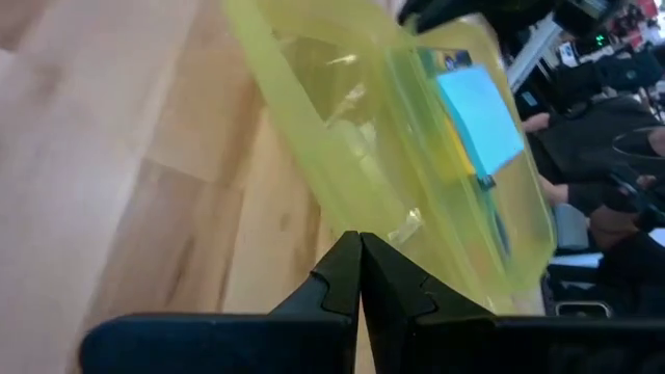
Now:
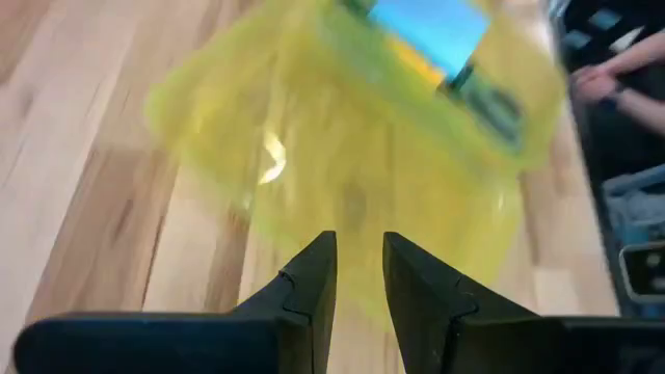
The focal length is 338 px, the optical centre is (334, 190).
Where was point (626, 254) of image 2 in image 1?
[560, 308]
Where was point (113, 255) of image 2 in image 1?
hidden
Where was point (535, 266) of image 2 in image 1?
hidden
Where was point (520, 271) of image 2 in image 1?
hidden
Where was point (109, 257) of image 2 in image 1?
hidden
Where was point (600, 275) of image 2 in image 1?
hidden
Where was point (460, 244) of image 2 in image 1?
hidden
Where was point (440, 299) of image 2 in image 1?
on the gripper
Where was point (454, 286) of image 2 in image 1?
on the gripper
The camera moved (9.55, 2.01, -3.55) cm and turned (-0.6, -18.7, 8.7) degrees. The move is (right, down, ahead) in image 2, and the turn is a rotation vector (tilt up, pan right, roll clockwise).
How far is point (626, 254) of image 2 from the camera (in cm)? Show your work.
In image 1: (560, 308)
Lens distortion: small
Without the rotation = (560, 308) rotated by (0.6, 18.7, -8.7) degrees = (797, 288)
Disparity in x = 797 − 626 = 171 px
Pixels from centre = 797 − 334 = 463 px
Depth = (focal length × move right − pixels from centre × move ahead) / disparity = (338 × 9.55 − 463 × (-3.55)) / 171 = (3227.9 − (-1643.65)) / 171 = 4871.55 / 171 = 28.5 cm
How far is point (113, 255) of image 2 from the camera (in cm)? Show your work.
In image 1: hidden, so can't triangulate
Estimated depth ≈ 16.3 cm
